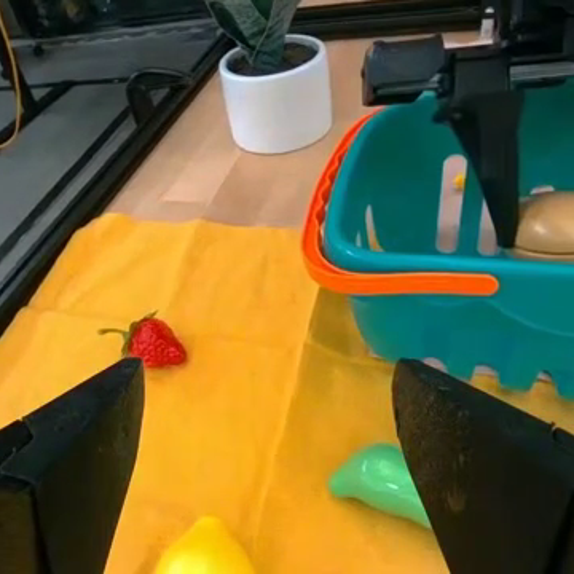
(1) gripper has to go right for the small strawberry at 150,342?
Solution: No
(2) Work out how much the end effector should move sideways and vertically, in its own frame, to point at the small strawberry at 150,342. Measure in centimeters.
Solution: It's 5.4 centimeters left and 7.7 centimeters down.
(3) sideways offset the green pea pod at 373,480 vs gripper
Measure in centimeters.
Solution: 5.4 centimeters right, approximately.
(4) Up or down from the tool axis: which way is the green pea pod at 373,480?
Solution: The gripper should go down.
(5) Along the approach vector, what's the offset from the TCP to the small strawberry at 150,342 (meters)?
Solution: Estimated 0.181 meters.
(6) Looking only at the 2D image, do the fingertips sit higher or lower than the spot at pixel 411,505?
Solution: The fingertips are higher in the 2D image.
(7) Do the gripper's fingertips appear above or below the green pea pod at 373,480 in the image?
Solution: The gripper's fingertips appear above the green pea pod at 373,480 in the image.
